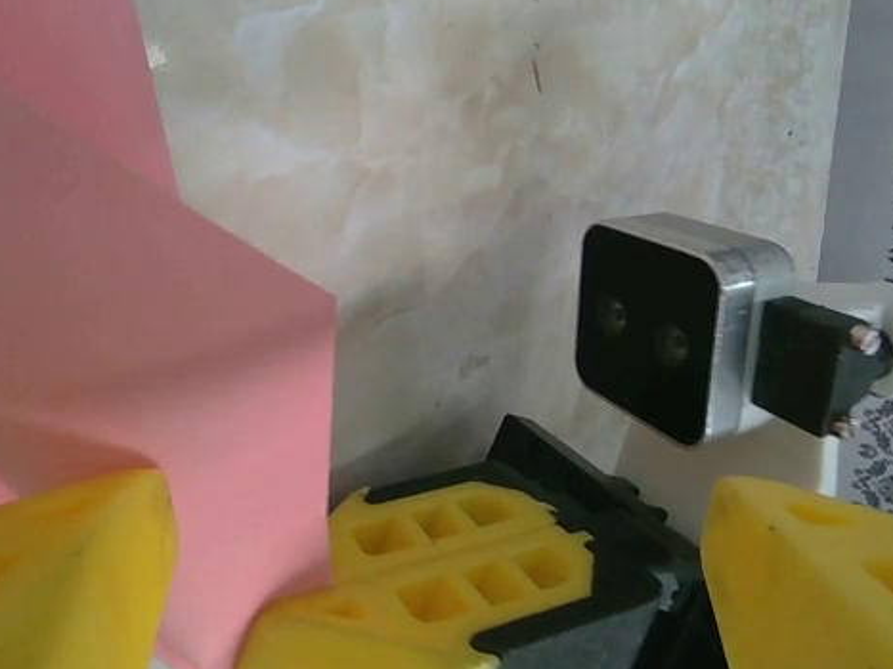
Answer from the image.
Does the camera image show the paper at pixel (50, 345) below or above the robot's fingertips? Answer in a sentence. In the camera image, the paper at pixel (50, 345) is above the robot's fingertips.
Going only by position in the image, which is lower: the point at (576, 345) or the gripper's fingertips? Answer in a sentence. In the image, the gripper's fingertips appear lower than the point at (576, 345).
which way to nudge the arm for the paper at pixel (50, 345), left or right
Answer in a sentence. Relative to my fingers, the paper at pixel (50, 345) is on my left.
